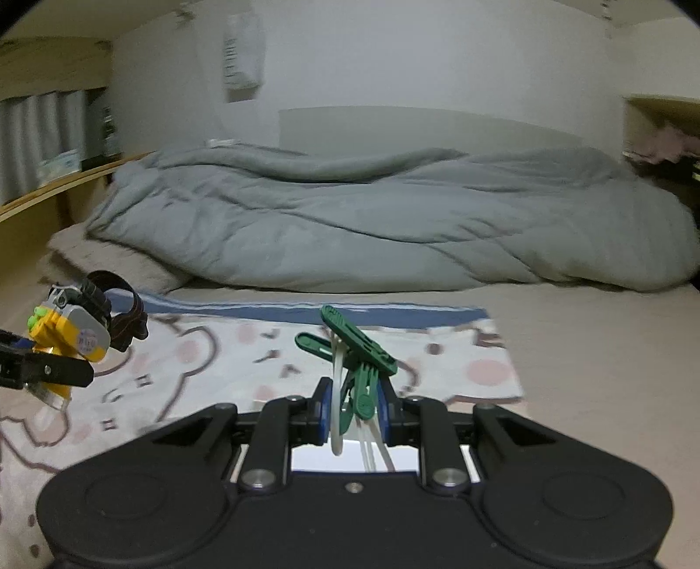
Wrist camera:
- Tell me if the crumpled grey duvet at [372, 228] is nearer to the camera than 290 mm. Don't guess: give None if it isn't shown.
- No
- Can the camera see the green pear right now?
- No
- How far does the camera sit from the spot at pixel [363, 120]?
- 1011 mm.
